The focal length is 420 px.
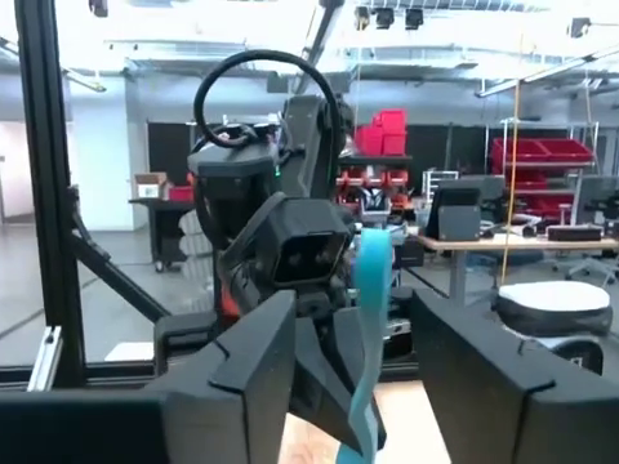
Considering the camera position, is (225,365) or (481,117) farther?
(481,117)

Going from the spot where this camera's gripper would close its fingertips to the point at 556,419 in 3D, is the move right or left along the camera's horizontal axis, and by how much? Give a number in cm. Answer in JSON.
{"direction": "right", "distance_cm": 2.0}

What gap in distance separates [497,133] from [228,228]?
209.26 inches

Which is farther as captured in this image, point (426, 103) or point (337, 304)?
point (426, 103)

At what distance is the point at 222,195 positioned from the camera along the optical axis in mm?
296

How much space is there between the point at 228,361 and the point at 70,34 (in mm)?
5355

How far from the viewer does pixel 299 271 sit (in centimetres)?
26.8

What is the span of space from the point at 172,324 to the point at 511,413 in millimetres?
203

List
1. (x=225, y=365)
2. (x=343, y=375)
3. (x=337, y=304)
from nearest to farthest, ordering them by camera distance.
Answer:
(x=225, y=365) → (x=343, y=375) → (x=337, y=304)

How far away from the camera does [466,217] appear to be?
221.3 centimetres

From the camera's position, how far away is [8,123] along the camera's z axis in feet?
15.426

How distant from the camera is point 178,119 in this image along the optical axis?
4.828 meters

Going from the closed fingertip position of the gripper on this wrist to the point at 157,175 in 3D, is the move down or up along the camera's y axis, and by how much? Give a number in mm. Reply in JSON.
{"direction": "up", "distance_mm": 553}

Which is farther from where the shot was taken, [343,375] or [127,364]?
[127,364]

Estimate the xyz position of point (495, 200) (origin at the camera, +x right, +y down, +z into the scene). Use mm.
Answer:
(1178, -199, 2625)

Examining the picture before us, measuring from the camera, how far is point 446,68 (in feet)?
15.941

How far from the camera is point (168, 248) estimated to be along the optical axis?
3759mm

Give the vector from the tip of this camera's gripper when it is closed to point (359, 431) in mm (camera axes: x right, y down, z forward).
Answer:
(12, 72, 80)

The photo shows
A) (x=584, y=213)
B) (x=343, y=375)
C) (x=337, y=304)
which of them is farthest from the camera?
(x=584, y=213)

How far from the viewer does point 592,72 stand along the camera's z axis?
4.797 m

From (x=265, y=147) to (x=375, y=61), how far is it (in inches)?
190.43

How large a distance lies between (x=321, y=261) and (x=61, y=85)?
1.529 feet

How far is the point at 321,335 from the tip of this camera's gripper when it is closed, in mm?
160

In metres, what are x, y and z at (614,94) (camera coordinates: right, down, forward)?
(3.636, -1.637, 4.912)

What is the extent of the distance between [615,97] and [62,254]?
20.113 feet

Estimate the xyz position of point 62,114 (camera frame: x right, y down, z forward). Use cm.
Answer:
(-31.9, -15.2, 53.5)

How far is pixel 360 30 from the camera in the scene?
4.394m
